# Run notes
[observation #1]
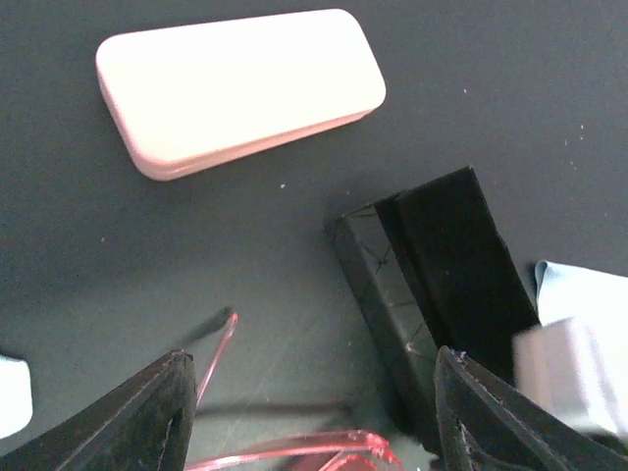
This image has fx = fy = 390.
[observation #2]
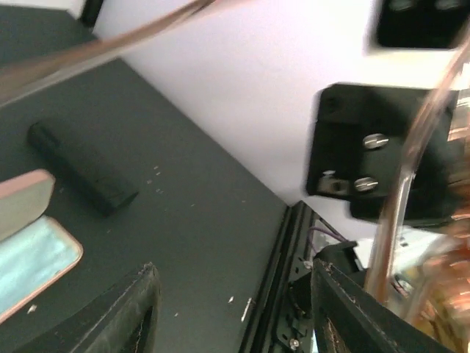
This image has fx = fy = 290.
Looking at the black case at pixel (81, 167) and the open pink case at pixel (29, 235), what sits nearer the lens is the open pink case.
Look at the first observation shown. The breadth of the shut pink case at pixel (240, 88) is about 0.072 metres.
